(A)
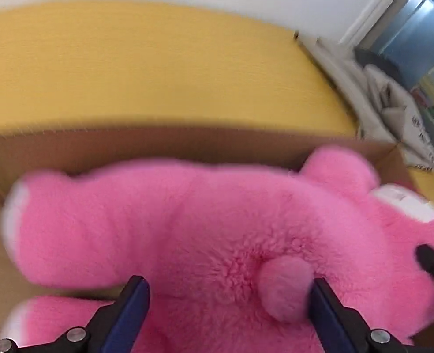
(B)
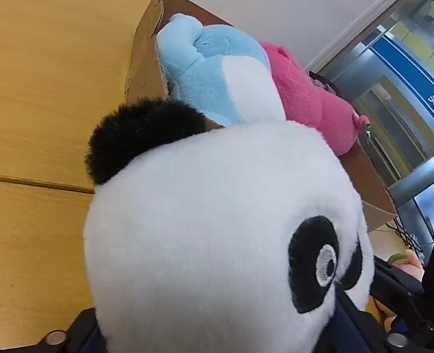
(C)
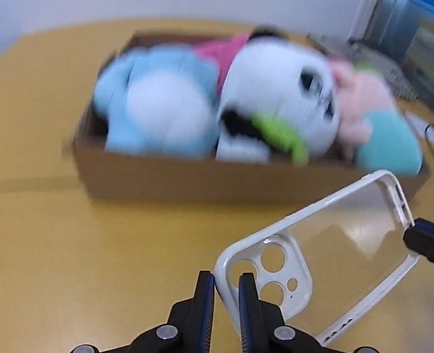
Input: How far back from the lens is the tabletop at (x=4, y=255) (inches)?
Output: Roughly 8.4 in.
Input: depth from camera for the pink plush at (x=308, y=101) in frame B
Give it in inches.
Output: I'd estimate 14.5 in.
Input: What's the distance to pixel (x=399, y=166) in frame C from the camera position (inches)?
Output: 10.7 in, roughly.
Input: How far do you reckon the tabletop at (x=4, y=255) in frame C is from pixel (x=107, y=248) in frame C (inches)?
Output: That's roughly 4.9 in.
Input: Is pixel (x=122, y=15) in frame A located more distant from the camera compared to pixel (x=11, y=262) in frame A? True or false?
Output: true
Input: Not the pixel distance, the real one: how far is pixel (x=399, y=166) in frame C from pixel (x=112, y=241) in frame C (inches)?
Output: 13.1 in
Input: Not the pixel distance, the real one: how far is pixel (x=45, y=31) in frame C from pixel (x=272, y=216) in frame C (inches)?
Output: About 38.9 in, straight-line.
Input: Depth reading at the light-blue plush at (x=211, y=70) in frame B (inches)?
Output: Estimated at 6.6 in.
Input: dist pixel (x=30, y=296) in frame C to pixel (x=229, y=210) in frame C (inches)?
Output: Estimated: 9.0 in.
